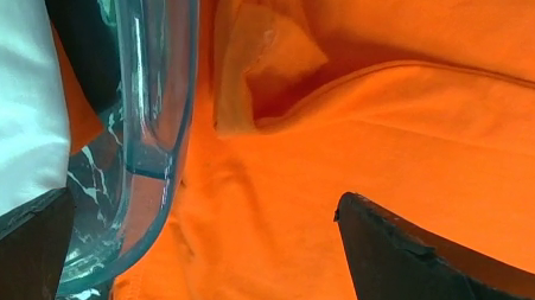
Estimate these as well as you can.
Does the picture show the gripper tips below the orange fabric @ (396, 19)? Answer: yes
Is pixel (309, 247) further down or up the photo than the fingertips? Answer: down
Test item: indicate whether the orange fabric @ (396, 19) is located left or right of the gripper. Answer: right
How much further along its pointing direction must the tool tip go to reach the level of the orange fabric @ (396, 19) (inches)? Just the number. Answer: 3.0
